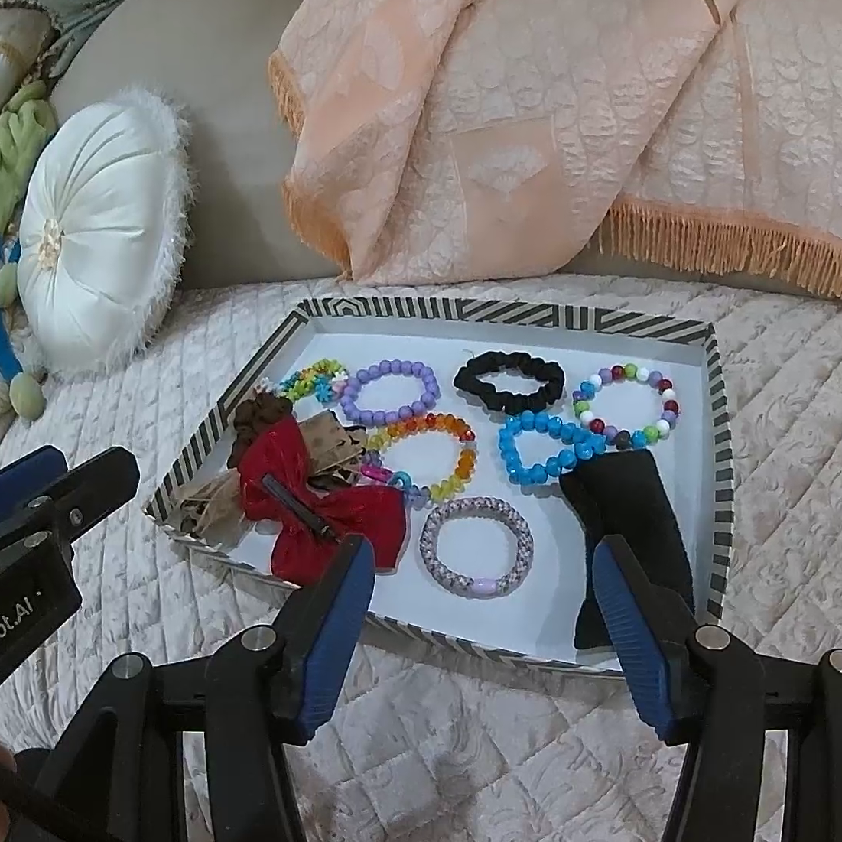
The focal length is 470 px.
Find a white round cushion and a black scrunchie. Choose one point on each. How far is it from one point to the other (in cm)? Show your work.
White round cushion: at (105, 216), depth ≈ 36.5 cm
Black scrunchie: at (534, 368), depth ≈ 31.5 cm
Gap across the image ≈ 49.1 cm
Depth gap = 36.5 - 31.5 = 5.0 cm
Distance = √(gap across the image² + depth gap²) = √(49.1² + 5.0²) = 49.4 cm
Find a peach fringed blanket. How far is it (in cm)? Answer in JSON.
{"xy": [708, 78], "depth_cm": 24.7}
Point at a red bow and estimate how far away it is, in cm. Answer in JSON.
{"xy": [372, 512], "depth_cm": 24.9}
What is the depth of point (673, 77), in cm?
25.1
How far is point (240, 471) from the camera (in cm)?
25.2
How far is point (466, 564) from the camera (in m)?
0.237
